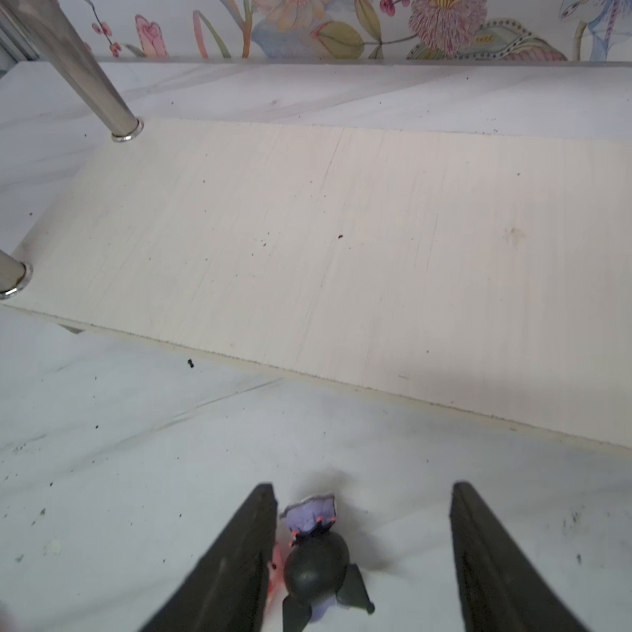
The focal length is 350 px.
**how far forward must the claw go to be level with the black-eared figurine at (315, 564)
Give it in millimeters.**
About 45mm

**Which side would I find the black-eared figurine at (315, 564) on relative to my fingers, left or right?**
Left

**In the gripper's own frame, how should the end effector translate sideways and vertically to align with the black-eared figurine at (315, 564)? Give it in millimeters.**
21mm left; 112mm down

